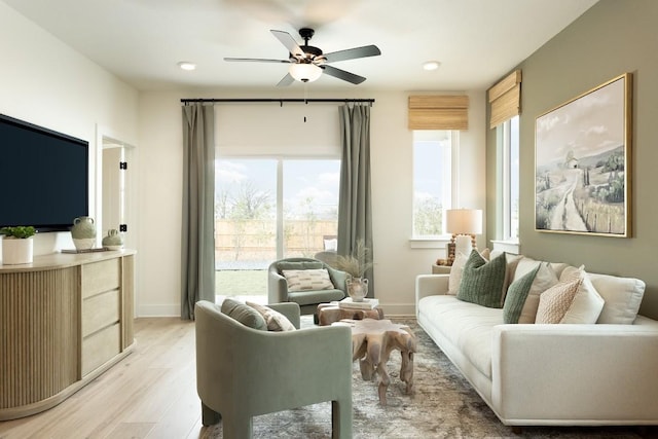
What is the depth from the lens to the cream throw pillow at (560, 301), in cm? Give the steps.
Edge pixels: (535, 323), (581, 280)
Actual size parallel to the image plane ≈ 36.8 cm
Size in the image = √((581 − 535)² + (323 − 280)²) = 63 px
Focal length ≈ 430 px
Distance = focal length × actual size ÷ size in the image = 430 × 36.8 ÷ 63 = 251.2 cm
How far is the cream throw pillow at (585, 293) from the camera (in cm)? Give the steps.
Edge pixels: (582, 266), (582, 324)
Actual size parallel to the image plane ≈ 32.7 cm
Size in the image = 324 − 266 = 58 px
Distance = focal length × actual size ÷ size in the image = 430 × 32.7 ÷ 58 = 242.4 cm
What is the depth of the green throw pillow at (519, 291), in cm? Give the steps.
Edge pixels: (538, 265), (516, 323)
Actual size parallel to the image plane ≈ 40.7 cm
Size in the image = √((538 − 516)² + (323 − 265)²) = 62 px
Distance = focal length × actual size ÷ size in the image = 430 × 40.7 ÷ 62 = 282.3 cm
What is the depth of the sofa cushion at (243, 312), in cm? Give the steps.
Edge pixels: (222, 302), (267, 328)
Actual size parallel to the image plane ≈ 26.0 cm
Size in the image = √((267 − 222)² + (328 − 302)²) = 52 px
Distance = focal length × actual size ÷ size in the image = 430 × 26.0 ÷ 52 = 215.0 cm
